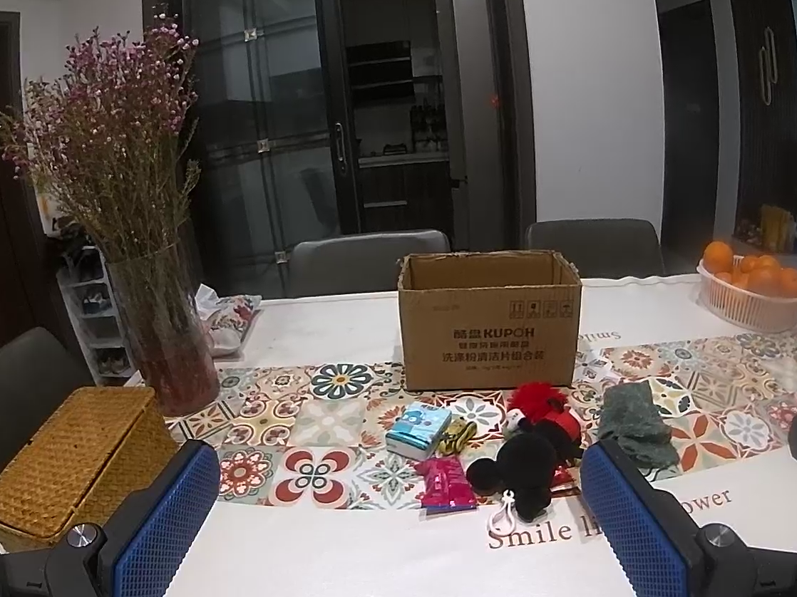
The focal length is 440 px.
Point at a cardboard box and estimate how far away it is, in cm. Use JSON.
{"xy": [482, 318], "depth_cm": 53.9}
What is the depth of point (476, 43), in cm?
159.1
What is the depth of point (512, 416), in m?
0.476
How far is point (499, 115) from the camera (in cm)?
170.9
